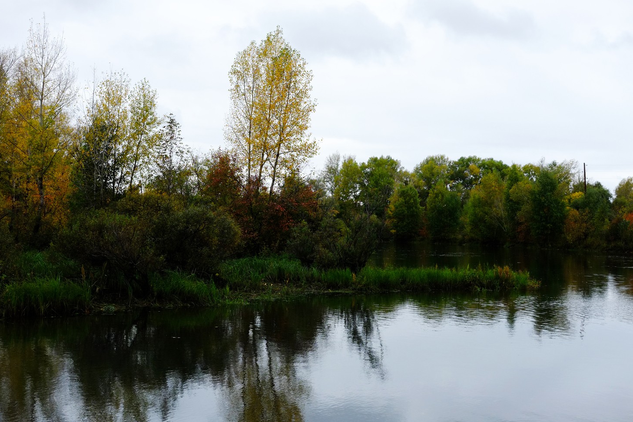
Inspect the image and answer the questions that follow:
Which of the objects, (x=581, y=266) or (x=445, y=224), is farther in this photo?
(x=445, y=224)

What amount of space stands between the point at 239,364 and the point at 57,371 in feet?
9.20

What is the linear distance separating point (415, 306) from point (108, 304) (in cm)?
871

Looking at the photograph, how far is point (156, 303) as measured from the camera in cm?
1351

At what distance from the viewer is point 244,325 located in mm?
11330

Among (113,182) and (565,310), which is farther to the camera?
(113,182)

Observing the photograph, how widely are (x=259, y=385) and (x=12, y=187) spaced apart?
27130mm

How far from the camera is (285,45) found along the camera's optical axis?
2453cm

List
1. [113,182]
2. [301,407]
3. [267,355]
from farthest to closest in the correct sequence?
[113,182]
[267,355]
[301,407]

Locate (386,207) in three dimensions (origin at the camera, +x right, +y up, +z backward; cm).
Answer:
(304, 13, -2102)

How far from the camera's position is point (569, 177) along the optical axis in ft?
241

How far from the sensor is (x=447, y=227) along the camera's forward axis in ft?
250

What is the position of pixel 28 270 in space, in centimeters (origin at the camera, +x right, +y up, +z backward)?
(-782, -162, -1312)

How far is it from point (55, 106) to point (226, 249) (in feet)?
55.8

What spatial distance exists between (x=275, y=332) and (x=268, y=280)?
6.65 meters

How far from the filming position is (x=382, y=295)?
16.8 metres

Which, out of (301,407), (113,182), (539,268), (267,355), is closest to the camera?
(301,407)

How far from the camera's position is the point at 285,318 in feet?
40.5

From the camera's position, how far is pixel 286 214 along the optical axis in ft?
72.0

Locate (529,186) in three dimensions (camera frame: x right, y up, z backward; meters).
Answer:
(27.45, 3.18, -62.21)

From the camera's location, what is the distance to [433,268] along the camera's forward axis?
1964 centimetres

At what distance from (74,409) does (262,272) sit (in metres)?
11.7

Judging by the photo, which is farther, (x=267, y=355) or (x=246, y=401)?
(x=267, y=355)
